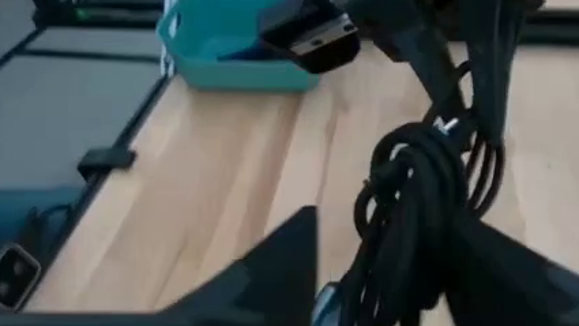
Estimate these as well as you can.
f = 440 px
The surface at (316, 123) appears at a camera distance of 19.3 in.
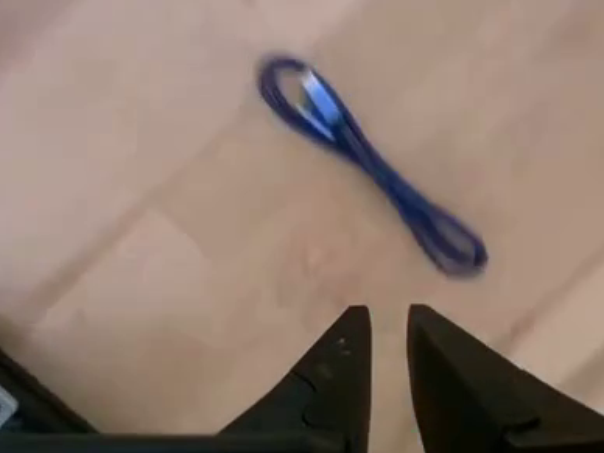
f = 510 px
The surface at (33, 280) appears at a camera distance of 11.4 in.
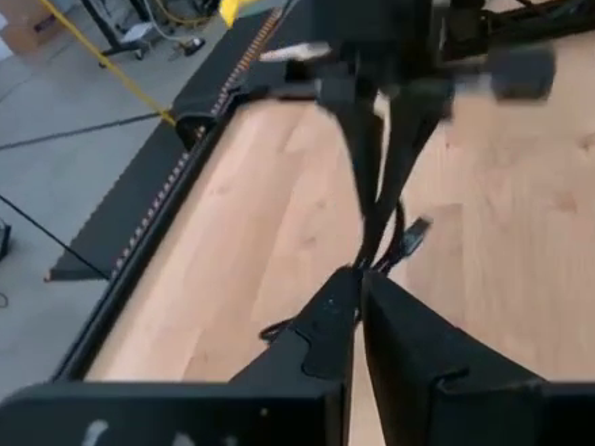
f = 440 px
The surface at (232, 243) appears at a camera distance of 19.7 in.
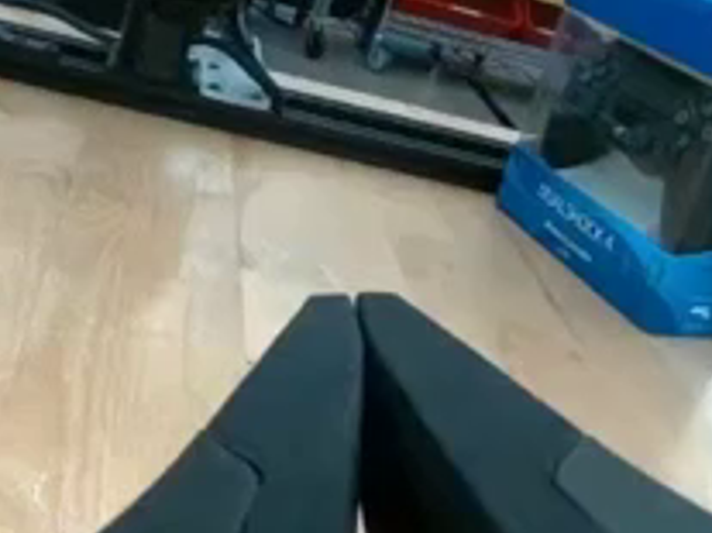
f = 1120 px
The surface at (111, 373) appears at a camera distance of 16.8 in.
